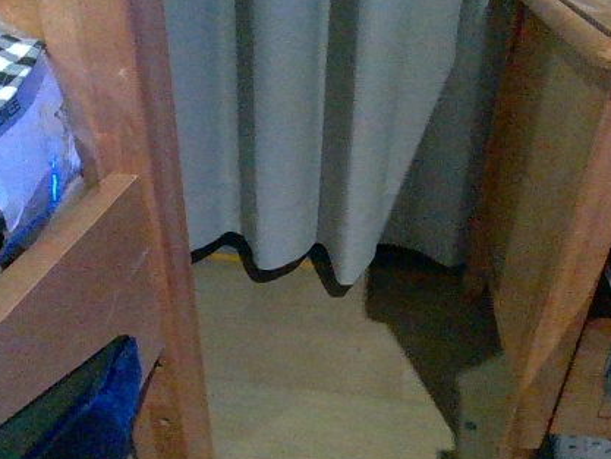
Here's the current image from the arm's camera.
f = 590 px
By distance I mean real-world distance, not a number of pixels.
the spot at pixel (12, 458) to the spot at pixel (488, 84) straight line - 79.5 cm
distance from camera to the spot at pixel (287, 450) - 68.8 cm
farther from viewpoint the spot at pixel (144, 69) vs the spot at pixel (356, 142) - The spot at pixel (356, 142)
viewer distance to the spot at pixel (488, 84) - 78.0 cm
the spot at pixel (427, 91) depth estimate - 81.0 cm
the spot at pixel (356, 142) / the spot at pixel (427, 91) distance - 12.5 cm
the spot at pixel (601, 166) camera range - 41.7 cm
